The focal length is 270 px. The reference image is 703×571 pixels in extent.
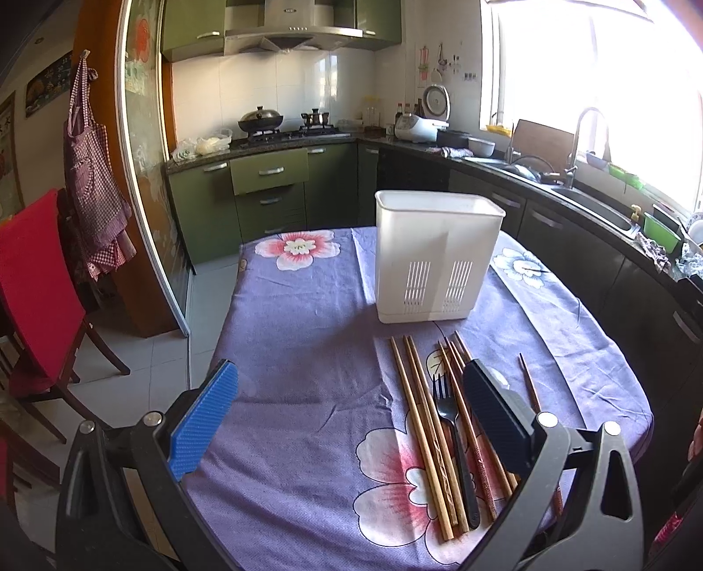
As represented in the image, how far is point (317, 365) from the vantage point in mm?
298

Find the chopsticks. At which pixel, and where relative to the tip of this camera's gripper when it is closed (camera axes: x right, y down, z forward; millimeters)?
(433,422), offset (84, 98, 104)

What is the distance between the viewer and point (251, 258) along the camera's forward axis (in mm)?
494

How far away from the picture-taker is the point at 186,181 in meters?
1.346

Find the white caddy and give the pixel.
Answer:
(435, 259)

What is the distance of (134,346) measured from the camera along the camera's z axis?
3.834 feet

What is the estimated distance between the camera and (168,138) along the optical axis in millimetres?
1438

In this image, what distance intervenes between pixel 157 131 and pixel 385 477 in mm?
1901

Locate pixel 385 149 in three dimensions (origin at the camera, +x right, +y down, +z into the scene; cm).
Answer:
(21.3, -80.8, 143.3)

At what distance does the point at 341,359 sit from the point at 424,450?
0.463 feet

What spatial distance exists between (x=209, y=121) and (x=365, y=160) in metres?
1.270

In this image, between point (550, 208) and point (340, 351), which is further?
point (550, 208)

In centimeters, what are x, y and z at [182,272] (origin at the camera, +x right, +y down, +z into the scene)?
(-104.5, -9.8, 145.9)

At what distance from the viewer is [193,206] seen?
1459mm

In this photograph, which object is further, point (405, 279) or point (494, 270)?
point (494, 270)

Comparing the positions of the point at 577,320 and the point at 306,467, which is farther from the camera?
the point at 577,320

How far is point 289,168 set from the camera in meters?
1.517

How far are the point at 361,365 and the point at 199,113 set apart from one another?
7.266 ft

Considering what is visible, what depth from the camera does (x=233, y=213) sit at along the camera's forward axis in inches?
63.48
